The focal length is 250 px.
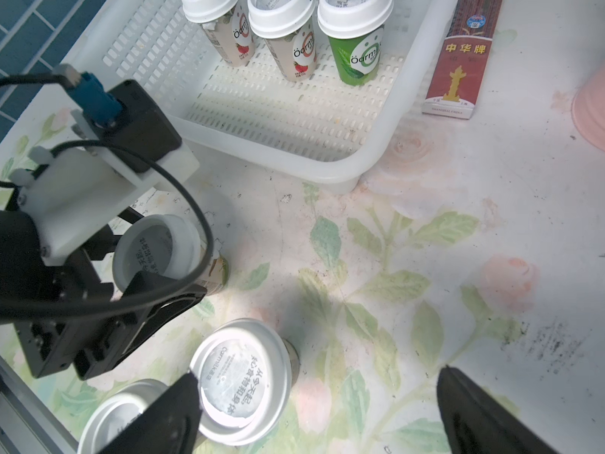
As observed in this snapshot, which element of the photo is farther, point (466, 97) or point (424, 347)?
point (466, 97)

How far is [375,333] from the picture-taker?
0.725 feet

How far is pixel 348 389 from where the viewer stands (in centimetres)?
21.3

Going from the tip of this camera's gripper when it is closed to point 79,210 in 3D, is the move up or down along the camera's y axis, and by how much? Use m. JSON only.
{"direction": "up", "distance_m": 0.061}

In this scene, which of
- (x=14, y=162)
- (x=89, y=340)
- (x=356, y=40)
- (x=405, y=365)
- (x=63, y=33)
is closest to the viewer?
(x=89, y=340)

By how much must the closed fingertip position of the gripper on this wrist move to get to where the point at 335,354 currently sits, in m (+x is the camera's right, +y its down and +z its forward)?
(0.025, 0.053, 0.131)

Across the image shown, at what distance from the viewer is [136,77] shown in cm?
31.4

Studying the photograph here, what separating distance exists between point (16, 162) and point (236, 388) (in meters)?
0.555

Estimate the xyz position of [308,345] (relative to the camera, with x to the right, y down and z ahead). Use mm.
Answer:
(6, 102, 233)

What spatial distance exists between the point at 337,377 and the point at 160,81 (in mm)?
376

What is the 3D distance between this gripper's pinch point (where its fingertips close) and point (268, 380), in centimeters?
8.0

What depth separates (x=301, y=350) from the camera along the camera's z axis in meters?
0.233

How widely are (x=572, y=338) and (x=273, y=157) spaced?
258mm

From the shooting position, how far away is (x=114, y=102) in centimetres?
14.3

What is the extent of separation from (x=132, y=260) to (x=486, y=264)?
285 mm

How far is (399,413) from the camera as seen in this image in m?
0.198

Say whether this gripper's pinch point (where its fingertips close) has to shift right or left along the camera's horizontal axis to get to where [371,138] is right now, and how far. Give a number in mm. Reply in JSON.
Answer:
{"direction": "right", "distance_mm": 41}

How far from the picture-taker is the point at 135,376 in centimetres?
27.1

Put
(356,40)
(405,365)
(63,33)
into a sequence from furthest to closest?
(63,33)
(356,40)
(405,365)

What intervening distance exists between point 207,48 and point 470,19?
1.073 feet

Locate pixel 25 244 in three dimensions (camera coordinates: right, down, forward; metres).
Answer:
(-0.130, 0.008, 0.125)

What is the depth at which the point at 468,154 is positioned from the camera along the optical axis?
0.818 feet

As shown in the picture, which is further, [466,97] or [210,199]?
[210,199]

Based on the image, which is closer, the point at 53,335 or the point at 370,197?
the point at 53,335

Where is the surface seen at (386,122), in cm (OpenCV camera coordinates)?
(5.5, -6.3, 16.6)

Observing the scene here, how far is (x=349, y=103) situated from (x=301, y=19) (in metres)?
0.091

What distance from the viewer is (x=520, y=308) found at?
0.198 metres
